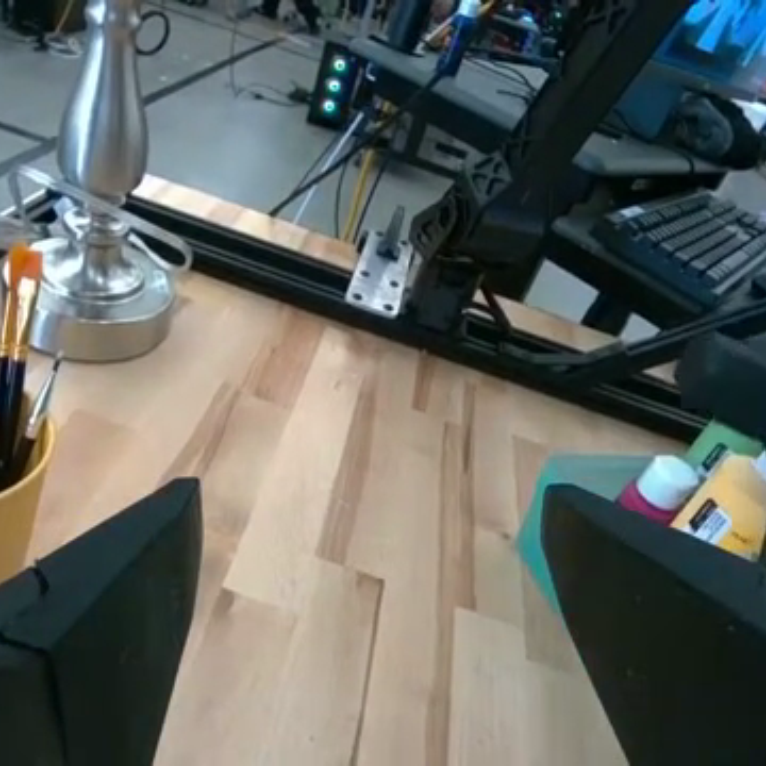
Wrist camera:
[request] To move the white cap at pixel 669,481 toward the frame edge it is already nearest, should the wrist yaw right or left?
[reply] Left
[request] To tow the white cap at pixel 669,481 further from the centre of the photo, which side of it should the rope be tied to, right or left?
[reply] Right
